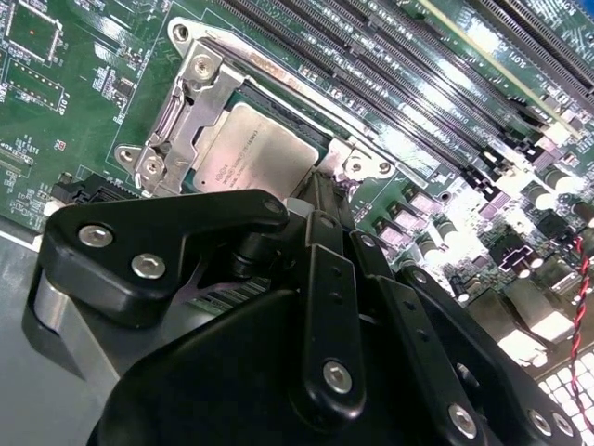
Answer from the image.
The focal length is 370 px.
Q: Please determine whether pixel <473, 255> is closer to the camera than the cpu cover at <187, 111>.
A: no
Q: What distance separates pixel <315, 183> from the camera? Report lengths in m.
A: 0.145
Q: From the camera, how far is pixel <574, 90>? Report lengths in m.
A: 0.136
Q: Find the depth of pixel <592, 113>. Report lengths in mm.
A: 142
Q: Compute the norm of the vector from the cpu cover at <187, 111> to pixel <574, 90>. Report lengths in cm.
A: 14.6
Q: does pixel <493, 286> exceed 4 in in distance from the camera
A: yes
